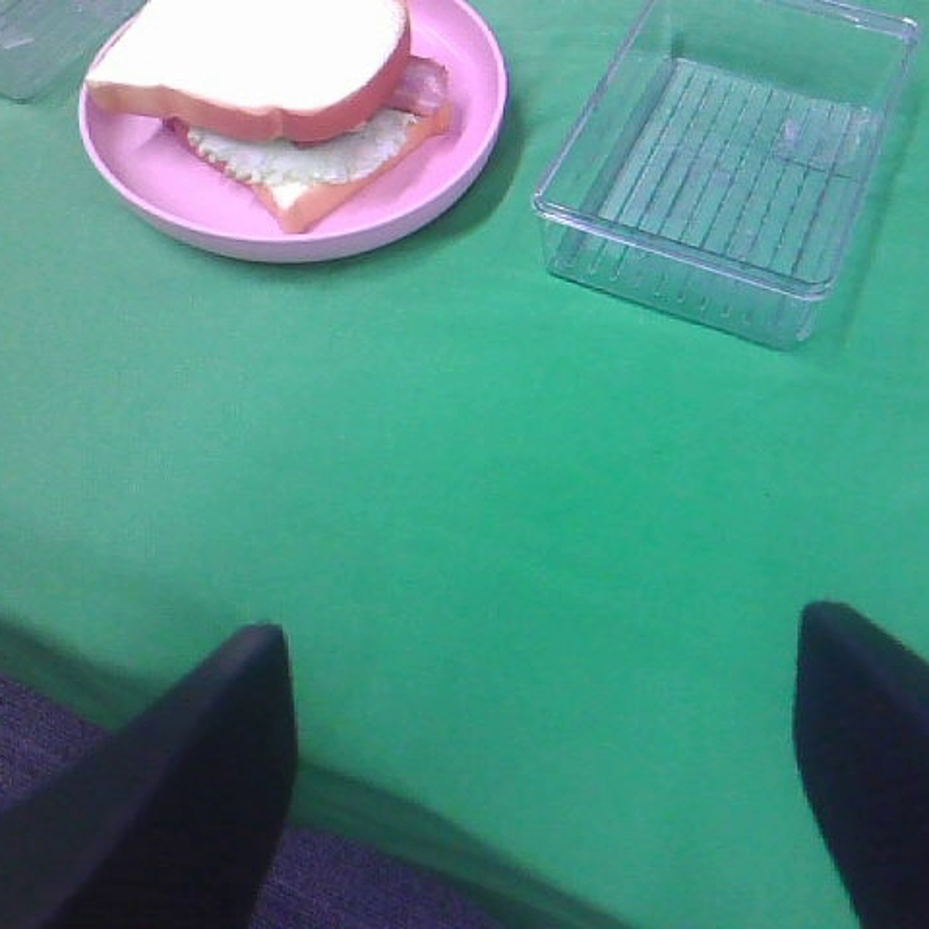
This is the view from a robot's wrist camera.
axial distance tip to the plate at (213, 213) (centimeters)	35.3
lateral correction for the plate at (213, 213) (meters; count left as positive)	0.138
